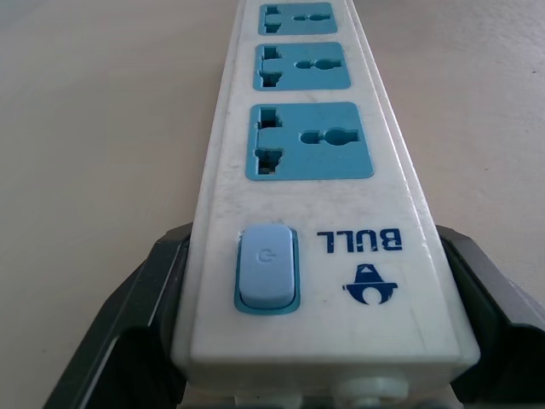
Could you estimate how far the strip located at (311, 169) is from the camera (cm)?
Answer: 8.4 centimeters
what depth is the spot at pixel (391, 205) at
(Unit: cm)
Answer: 7.5 centimeters
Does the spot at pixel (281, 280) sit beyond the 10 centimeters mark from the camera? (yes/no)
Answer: no
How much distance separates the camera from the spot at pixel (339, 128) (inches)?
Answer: 3.6 inches
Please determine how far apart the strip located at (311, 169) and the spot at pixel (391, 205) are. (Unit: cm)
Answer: 2.1 centimeters
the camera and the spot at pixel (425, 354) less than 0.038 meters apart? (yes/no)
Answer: no
